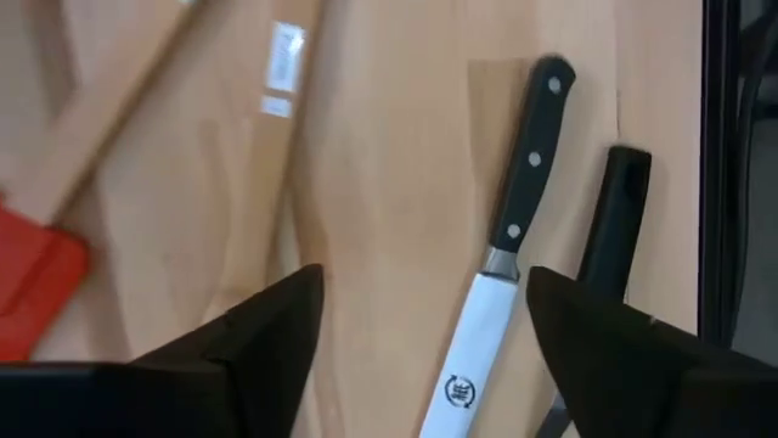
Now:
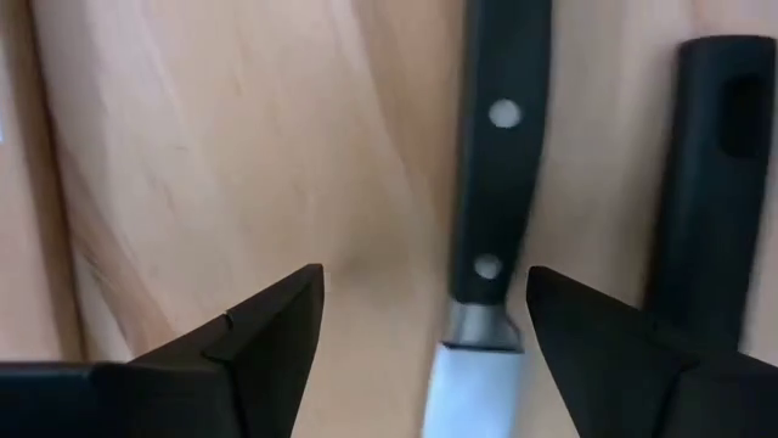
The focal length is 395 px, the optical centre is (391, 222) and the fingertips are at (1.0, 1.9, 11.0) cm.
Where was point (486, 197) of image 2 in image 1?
[519, 196]
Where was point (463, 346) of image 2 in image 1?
[490, 273]
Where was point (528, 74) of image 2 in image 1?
[548, 142]
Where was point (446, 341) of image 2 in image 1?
[481, 270]
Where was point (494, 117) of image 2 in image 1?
[530, 159]
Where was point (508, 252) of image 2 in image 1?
[524, 226]
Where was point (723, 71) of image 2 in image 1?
[628, 162]
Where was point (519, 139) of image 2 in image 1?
[537, 175]
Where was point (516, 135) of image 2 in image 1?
[537, 170]
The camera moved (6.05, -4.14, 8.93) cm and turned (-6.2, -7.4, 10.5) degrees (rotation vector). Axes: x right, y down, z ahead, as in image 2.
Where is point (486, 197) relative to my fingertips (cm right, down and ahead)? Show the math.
Same point in image 1: (519, 196)
Lens distortion: small
Without the rotation = (519, 196) rotated by (6.2, 7.4, -10.5) degrees = (569, 121)
Disparity in x = 569 - 486 = 83 px
Pixels from centre = 569 - 391 = 178 px
Depth = (focal length * move right - pixels from centre * move ahead) / disparity = (395 * 6.05 - 178 * 8.93) / 83 = (2389.75 - 1589.54) / 83 = 800.21 / 83 = 9.6 cm
Right of the camera = (x - centre x) * depth / focal length = (486 - 391) * 9.6 / 395 = 2.3 cm
Down from the camera = (y - centre y) * depth / focal length = (197 - 222) * 9.6 / 395 = -0.6 cm
From the fingertips = (right, down, depth) - fingertips = (2.3, -0.6, 9.6) - (1.0, 1.9, 11.0) = (1.3, -2.5, -1.4) cm
Between the fingers? no
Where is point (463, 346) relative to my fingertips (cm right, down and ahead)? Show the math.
Same point in image 1: (490, 273)
Lens distortion: small
Without the rotation = (490, 273) rotated by (6.2, 7.4, -10.5) degrees = (549, 207)
Disparity in y = 207 - 346 = -139 px
Pixels from centre = 207 - 222 = -15 px
Depth = (focal length * move down - pixels from centre * move ahead) / disparity = (395 * (-4.14) - (-15) * 8.93) / (-139) = (-1635.3 - (-133.95)) / (-139) = -1501.35 / (-139) = 10.8 cm
Right of the camera = (x - centre x) * depth / focal length = (463 - 391) * 10.8 / 395 = 2.0 cm
Down from the camera = (y - centre y) * depth / focal length = (346 - 222) * 10.8 / 395 = 3.4 cm
From the fingertips = (right, down, depth) - fingertips = (2.0, 3.4, 10.8) - (1.0, 1.9, 11.0) = (1.0, 1.5, -0.2) cm
Between the fingers? maybe
